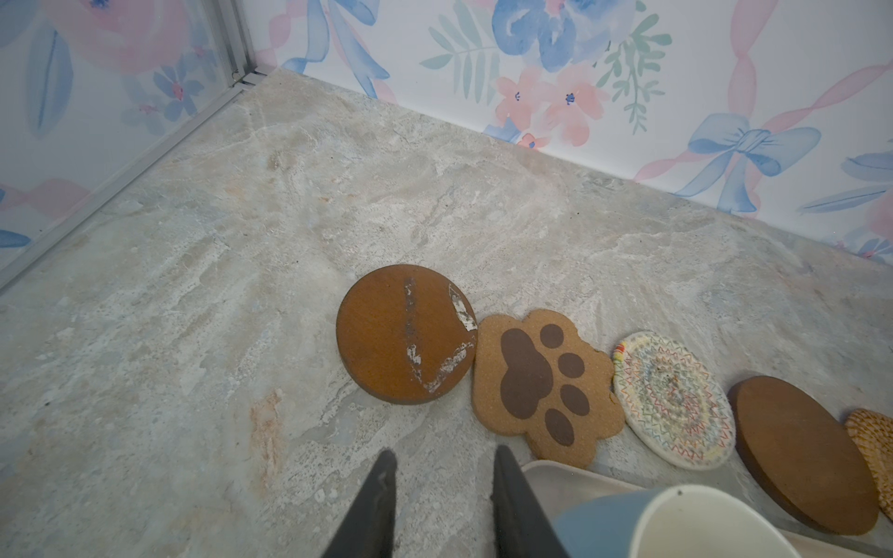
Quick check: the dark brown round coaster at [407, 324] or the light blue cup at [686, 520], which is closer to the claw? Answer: the light blue cup
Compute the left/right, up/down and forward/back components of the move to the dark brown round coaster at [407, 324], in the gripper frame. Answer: left: 2.2 cm, then down: 4.6 cm, then forward: 14.4 cm
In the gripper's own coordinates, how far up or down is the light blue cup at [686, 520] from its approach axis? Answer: down: 5.5 cm
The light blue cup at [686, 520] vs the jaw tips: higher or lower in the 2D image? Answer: lower
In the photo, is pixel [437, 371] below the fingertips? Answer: no
